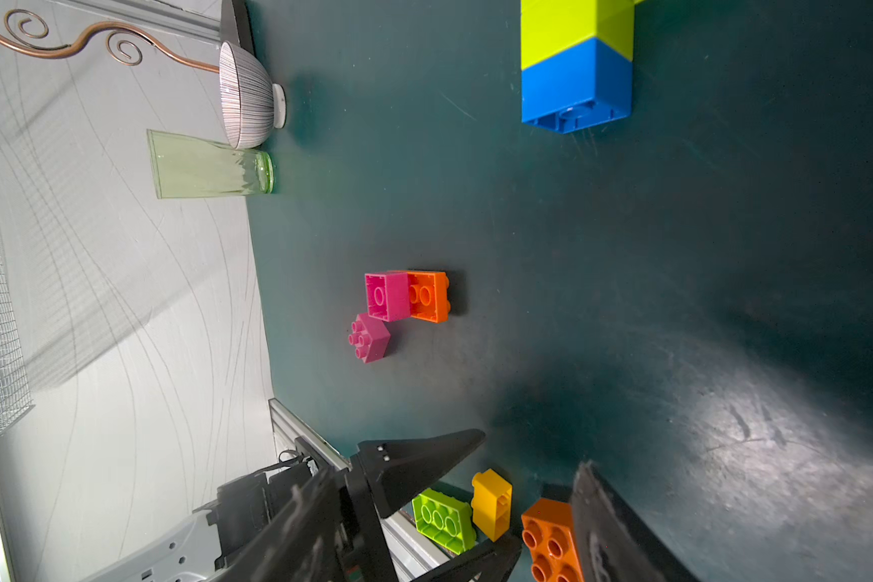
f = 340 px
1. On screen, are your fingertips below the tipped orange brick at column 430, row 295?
Yes.
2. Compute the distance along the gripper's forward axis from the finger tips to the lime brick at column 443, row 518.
Around 9.6 cm.
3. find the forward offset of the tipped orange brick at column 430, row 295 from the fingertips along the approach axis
Around 14.4 cm.
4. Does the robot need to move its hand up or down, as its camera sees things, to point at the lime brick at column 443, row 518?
Down.
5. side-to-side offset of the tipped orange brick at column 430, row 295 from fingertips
1.5 cm left.
